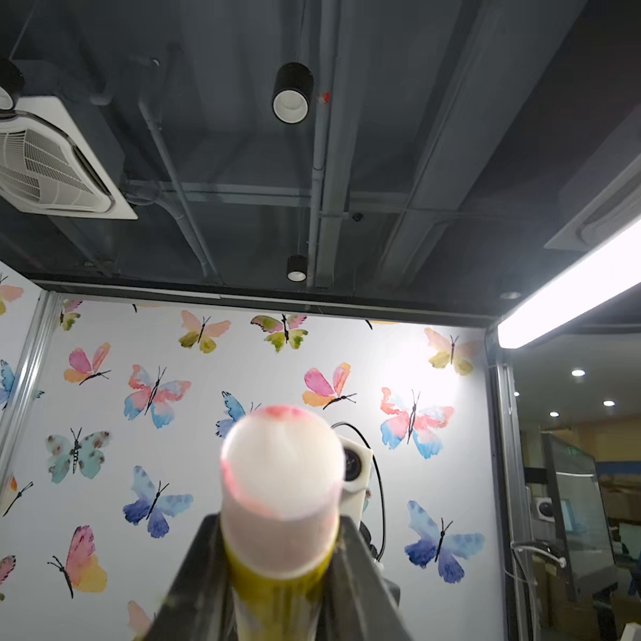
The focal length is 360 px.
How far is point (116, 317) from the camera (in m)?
0.832
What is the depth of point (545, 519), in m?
0.628
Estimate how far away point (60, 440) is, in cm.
76.0
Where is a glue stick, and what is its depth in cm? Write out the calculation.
Location: (271, 591)
Opposite edges: (220, 523), (338, 524)
Size in the image = √((338 - 220)² + (524 - 523)²) = 118 px
Real size ≈ 2.1 cm
Distance from the camera = focal length · real size / size in the image = 360 · 2.1 / 118 = 6.4 cm
